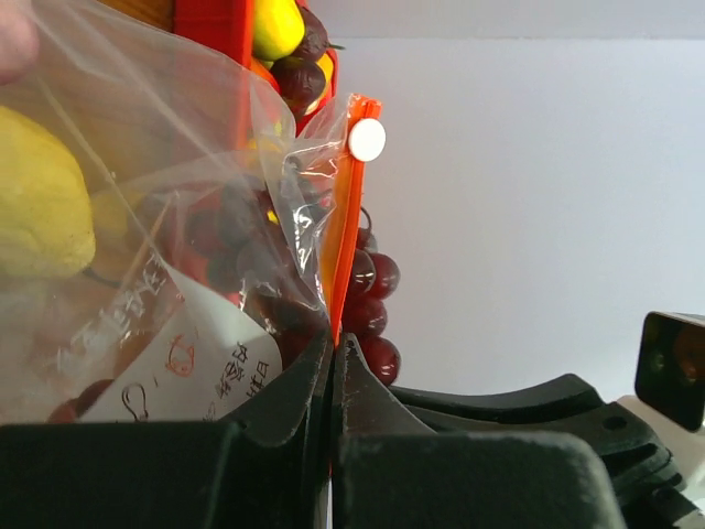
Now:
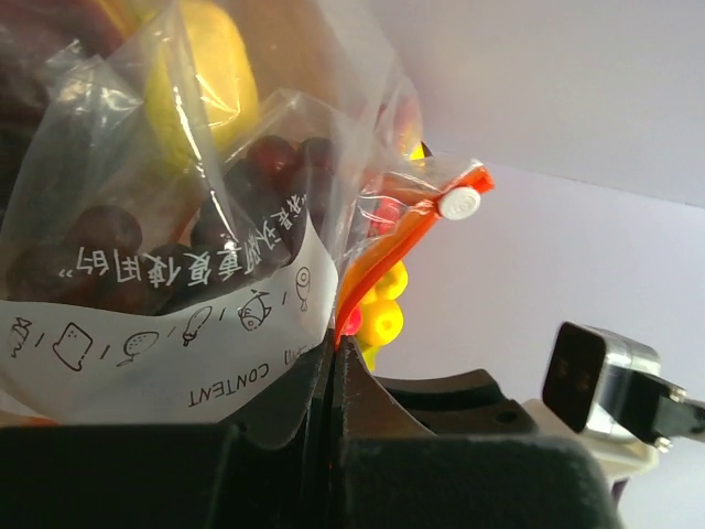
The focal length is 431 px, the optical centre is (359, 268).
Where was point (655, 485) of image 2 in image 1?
hidden
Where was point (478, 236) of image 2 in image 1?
[419, 132]
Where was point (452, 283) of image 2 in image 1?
[399, 194]
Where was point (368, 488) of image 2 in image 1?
on the gripper
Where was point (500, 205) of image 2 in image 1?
[438, 90]
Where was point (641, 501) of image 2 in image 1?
hidden
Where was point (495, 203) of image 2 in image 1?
[431, 89]
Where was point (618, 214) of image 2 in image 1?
[576, 72]
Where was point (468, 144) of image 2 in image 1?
[383, 18]
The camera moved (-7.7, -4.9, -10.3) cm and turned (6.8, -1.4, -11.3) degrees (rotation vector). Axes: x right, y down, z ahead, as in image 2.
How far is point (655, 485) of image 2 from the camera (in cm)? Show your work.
Match in image 1: hidden, so can't triangulate
Estimated depth ~ 70.5 cm
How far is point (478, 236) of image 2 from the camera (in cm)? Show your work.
Match in image 1: (419, 132)
Lens distortion: small
With the camera's turn undone = (419, 132) rotated by (-6.8, 1.4, 11.3) degrees = (448, 201)
Shift in y = 201 - 236 = -35 px
Pixels from centre = 201 - 268 = -67 px
Depth = (focal length * move down - pixels from centre * move ahead) / shift = (431 * (-4.9) - (-67) * (-10.3)) / (-35) = (-2111.9 - 690.1) / (-35) = -2802 / (-35) = 80.1 cm
